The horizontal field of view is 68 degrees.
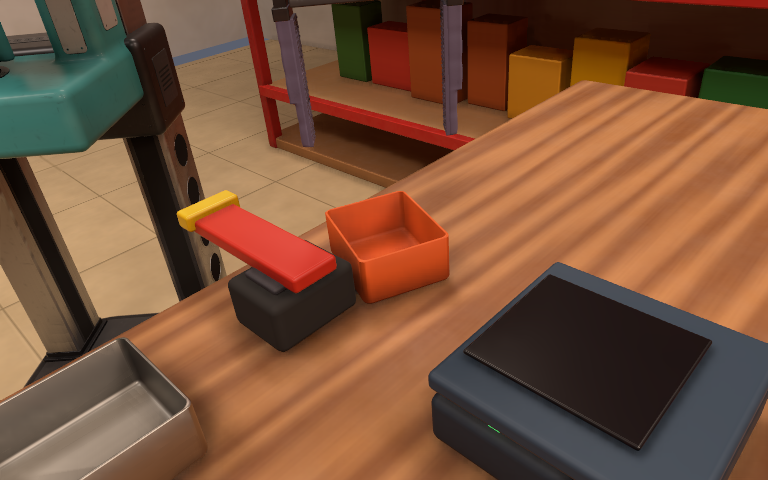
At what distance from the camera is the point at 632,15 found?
2.083 m

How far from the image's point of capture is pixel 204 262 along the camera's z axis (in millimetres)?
1230

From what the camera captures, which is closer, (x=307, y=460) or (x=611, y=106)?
(x=307, y=460)

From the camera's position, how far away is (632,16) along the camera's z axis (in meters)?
2.085

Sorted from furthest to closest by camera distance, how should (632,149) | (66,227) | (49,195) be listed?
1. (49,195)
2. (66,227)
3. (632,149)

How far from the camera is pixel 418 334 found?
1.782 ft

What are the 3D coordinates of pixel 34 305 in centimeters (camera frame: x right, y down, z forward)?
(-77.9, 14.6, 127.3)

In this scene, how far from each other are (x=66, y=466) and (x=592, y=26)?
89.75 inches

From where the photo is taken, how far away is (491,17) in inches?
87.87

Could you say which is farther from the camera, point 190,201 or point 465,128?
point 465,128

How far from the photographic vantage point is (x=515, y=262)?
629 mm

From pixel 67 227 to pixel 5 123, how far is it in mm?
1937

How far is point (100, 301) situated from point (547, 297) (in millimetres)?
1921

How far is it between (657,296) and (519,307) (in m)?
0.197

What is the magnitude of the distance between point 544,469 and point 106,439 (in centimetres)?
34.3

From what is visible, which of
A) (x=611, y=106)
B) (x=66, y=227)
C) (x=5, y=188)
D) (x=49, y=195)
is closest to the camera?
(x=611, y=106)

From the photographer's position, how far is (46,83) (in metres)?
0.781

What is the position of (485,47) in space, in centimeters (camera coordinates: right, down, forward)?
(39.5, -74.8, 222.0)

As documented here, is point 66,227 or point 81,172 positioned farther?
point 81,172

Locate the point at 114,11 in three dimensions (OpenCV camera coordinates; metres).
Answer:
(-0.432, -0.366, 0.916)

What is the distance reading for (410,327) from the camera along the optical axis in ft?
1.813

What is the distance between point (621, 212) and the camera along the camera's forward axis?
2.291ft

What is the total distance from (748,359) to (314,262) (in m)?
0.348
